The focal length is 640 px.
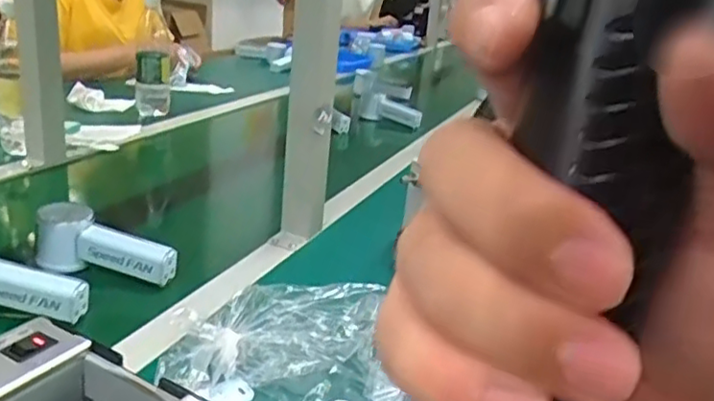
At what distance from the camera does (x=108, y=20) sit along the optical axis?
139.6cm

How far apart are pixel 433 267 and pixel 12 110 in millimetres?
910

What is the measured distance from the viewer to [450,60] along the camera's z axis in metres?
2.261

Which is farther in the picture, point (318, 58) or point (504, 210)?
point (318, 58)

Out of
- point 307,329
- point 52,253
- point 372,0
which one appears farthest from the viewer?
point 372,0

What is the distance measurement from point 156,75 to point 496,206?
111.4cm

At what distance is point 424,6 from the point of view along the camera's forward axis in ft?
8.517

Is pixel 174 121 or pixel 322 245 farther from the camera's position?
pixel 174 121

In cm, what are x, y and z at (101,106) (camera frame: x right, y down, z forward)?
(-47.6, -17.6, 118.8)

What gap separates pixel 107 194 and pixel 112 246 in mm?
843

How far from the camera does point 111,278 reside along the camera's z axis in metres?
0.657

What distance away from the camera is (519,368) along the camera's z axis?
0.377 feet

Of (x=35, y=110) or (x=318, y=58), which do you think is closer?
(x=318, y=58)

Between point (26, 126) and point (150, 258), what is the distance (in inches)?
15.51

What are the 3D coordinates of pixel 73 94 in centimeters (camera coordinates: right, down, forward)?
(-51.5, -19.3, 116.0)

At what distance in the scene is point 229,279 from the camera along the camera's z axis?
2.438ft

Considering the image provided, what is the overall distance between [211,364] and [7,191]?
0.626 metres

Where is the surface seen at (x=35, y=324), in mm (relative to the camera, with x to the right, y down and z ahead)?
(-158, 61, 313)

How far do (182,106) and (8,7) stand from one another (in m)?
0.495

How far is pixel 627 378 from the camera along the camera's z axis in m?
0.111

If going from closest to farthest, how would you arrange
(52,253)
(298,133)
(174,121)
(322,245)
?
(52,253), (298,133), (322,245), (174,121)

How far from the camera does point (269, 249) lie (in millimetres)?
758

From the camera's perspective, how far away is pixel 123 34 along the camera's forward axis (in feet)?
4.671
